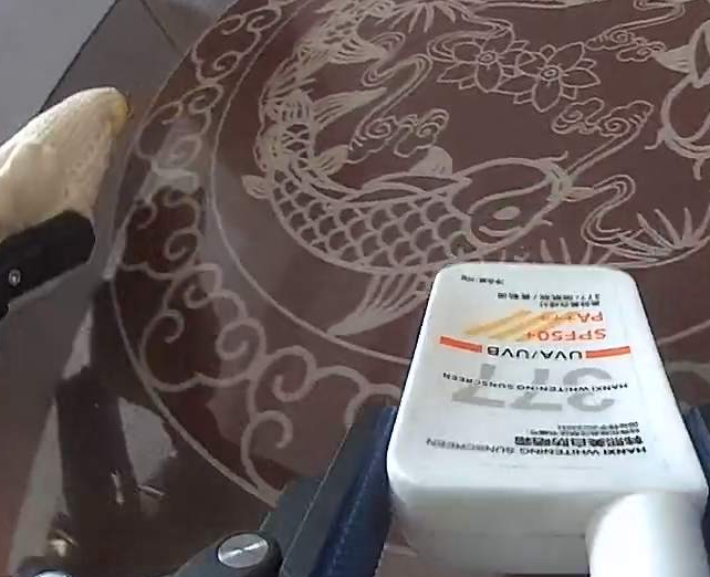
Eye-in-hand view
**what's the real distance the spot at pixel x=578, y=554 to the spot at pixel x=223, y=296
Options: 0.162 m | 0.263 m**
0.162 m

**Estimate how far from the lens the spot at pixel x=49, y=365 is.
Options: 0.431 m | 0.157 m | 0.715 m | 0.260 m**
0.260 m

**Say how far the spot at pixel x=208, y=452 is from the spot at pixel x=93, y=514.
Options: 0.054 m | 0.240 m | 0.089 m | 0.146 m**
0.054 m

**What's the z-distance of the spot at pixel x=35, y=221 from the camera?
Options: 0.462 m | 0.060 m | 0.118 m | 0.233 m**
0.233 m

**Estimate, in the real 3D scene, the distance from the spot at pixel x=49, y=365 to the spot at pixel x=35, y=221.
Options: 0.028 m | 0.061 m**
0.061 m

